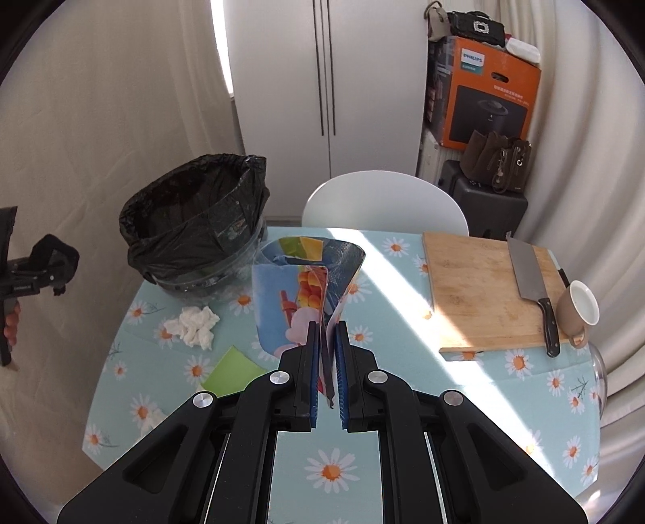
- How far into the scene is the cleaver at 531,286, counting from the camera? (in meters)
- 0.352 m
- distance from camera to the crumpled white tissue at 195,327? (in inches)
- 13.5 in
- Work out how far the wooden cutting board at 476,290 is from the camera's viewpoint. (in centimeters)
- 36.7 cm
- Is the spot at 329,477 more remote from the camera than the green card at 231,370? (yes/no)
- no
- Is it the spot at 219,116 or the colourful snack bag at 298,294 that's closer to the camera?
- the colourful snack bag at 298,294
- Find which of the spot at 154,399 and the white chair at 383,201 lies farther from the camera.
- the white chair at 383,201
